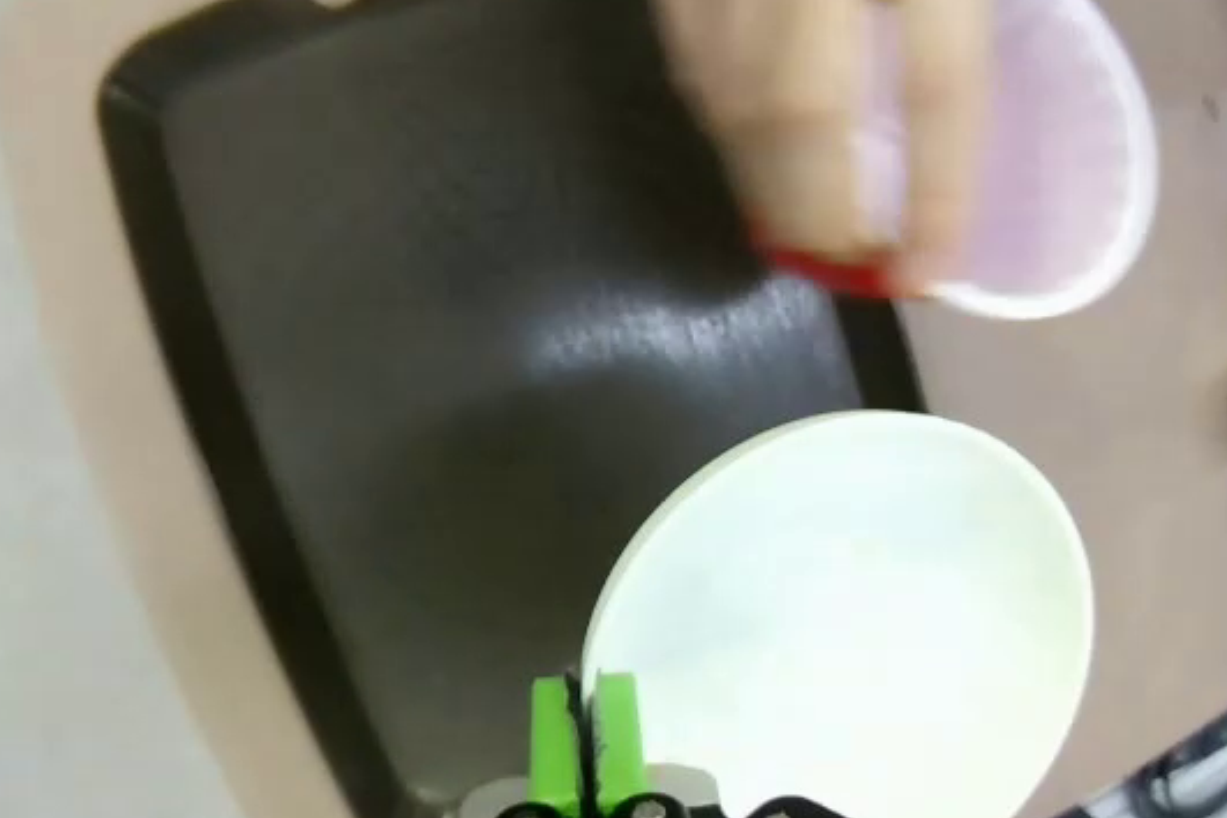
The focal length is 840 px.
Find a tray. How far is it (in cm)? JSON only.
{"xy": [465, 308], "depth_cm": 33.1}
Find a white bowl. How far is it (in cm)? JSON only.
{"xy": [849, 615], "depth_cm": 15.6}
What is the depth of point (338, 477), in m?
0.336
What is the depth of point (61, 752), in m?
0.349
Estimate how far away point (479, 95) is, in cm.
32.3
